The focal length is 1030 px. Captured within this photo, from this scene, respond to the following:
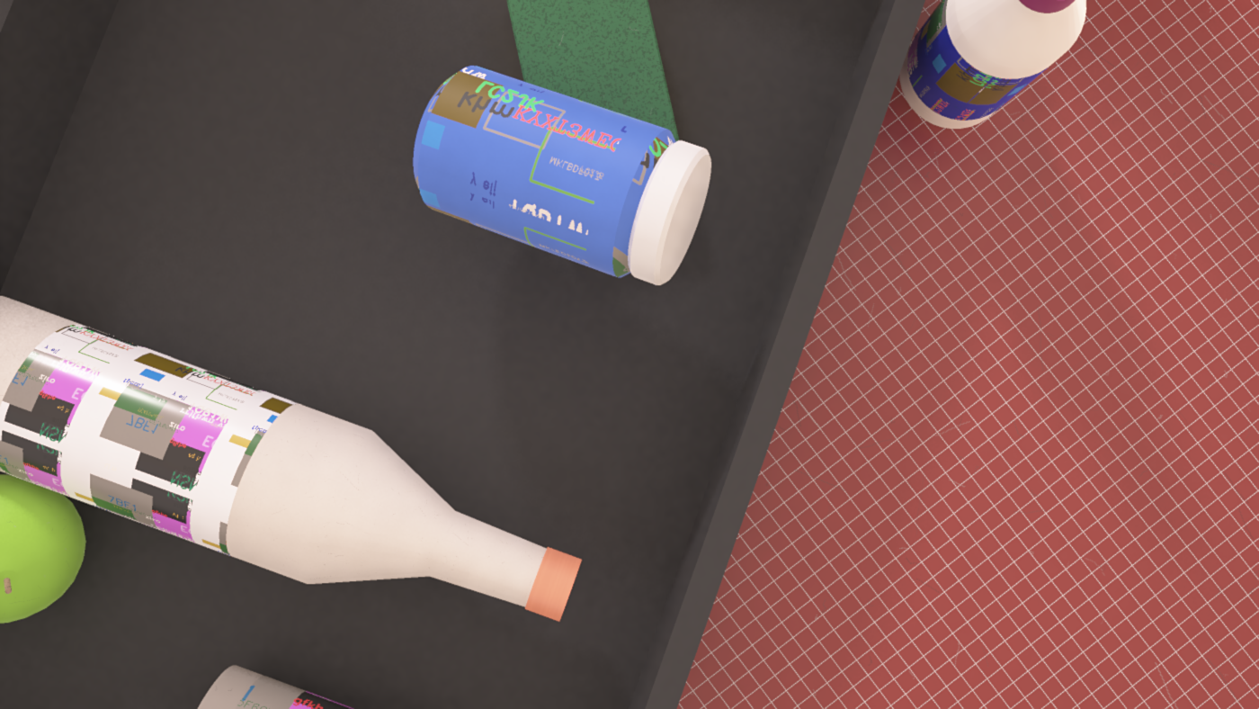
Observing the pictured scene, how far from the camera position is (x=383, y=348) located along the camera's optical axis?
52.6cm

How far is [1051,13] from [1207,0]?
186mm

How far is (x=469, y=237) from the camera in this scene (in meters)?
0.53

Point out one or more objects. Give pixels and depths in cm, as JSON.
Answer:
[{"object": "bottle", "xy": [240, 469], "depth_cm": 44.7}]

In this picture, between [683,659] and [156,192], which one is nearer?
[683,659]

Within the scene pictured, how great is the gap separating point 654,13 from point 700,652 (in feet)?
1.08

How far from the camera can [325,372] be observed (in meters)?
0.53

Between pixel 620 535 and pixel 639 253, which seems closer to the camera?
pixel 639 253

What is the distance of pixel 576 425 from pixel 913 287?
0.616ft

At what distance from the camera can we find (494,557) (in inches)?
18.41

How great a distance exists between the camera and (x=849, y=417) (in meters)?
0.53

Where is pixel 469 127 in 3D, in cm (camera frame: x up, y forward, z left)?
(9.6, 43.5, 6.8)

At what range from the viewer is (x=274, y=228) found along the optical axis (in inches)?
20.87

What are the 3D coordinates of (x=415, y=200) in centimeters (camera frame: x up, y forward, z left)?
(8.0, 53.1, 11.1)

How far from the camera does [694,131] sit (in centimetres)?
53.4

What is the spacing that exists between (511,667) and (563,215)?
0.23m

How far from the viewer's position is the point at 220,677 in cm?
47.5

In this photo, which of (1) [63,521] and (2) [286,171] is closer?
(1) [63,521]
